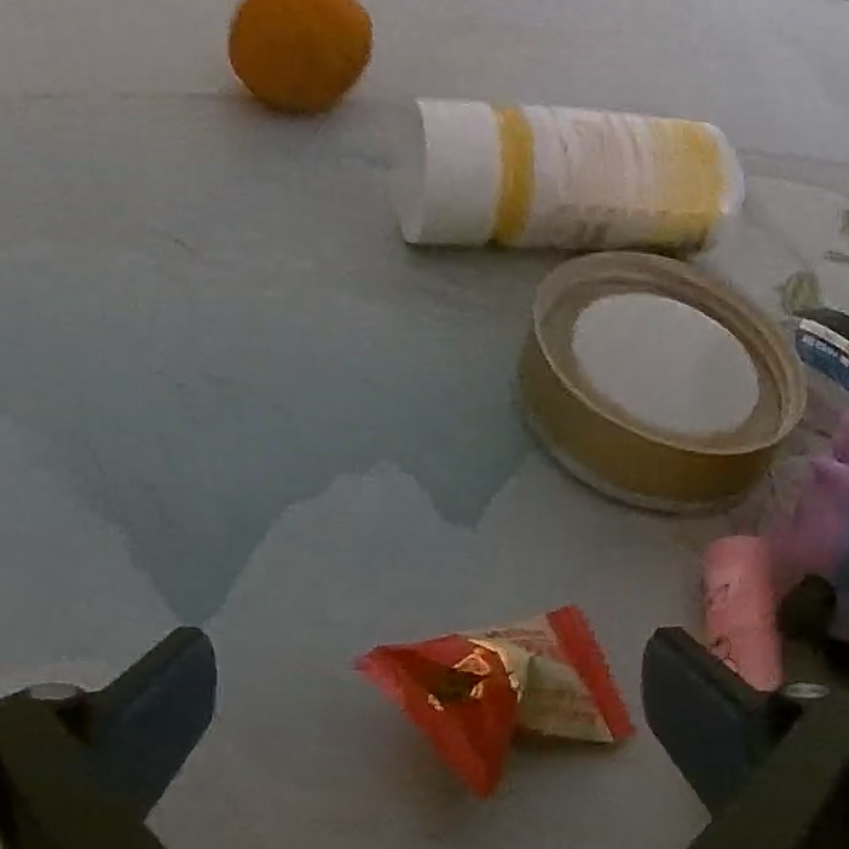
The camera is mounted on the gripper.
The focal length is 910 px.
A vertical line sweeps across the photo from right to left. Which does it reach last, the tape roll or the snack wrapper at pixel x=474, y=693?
The snack wrapper.

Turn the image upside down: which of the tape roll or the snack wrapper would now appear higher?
The snack wrapper.

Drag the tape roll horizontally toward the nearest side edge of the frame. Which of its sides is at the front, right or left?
Right.

